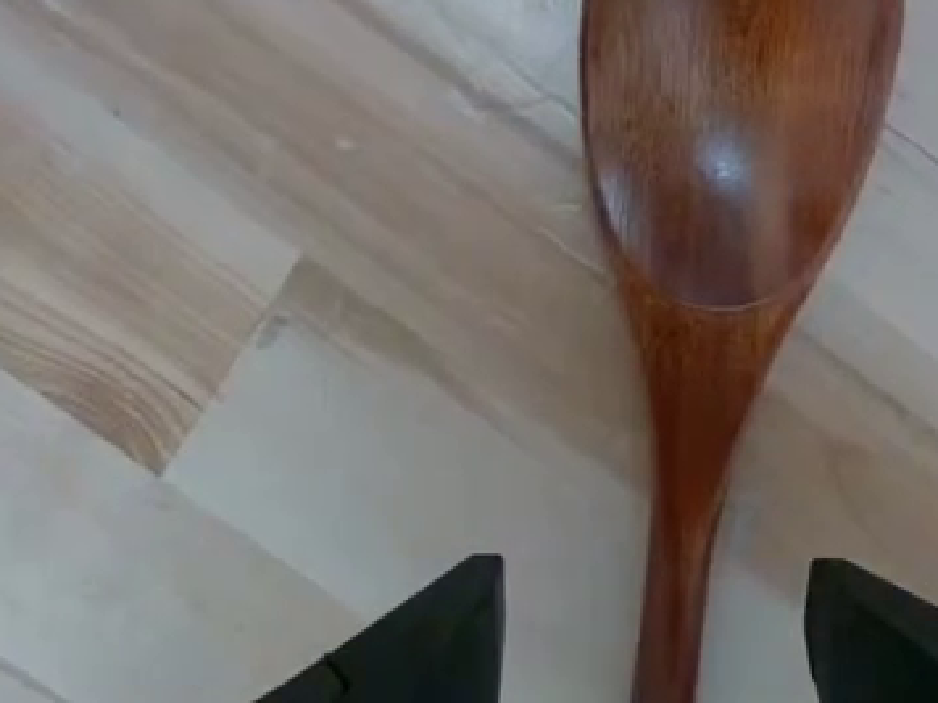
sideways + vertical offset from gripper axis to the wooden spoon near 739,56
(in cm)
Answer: right 1.1 cm / up 6.4 cm
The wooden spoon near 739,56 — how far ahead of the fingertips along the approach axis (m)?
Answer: about 0.028 m
